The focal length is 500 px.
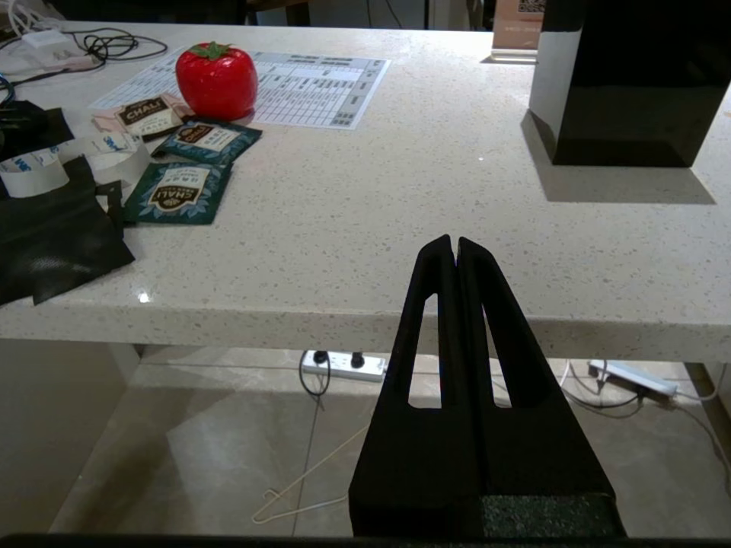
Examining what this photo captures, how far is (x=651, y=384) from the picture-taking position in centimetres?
124.9

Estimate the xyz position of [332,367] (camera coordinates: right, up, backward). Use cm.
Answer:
(-9.1, -26.9, -142.1)

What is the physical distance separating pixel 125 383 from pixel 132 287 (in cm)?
123.8

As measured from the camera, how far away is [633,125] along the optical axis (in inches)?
16.43

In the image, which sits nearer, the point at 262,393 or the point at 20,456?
the point at 20,456

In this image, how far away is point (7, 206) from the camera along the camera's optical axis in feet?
1.365

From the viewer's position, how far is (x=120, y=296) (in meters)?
0.335

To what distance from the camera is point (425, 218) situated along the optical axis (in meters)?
0.395

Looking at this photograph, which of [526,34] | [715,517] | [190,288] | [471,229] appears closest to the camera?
[190,288]

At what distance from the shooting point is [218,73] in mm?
499

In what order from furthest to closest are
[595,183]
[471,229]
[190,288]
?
[595,183]
[471,229]
[190,288]

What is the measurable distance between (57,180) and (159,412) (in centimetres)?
108.1

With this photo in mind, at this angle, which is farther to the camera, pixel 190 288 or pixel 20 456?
pixel 20 456

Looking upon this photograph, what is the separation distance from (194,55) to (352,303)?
0.335 meters

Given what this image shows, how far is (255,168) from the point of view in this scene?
46.1 cm

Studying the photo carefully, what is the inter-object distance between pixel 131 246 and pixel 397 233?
197 mm

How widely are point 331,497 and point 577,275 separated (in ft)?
3.316

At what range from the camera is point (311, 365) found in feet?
4.685

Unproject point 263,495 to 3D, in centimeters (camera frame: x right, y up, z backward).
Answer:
(-24.3, -53.1, -119.2)

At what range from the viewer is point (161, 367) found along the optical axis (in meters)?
1.471

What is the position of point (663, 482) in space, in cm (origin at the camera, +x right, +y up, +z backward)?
(70.4, -49.5, -107.9)

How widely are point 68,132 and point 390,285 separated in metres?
0.396
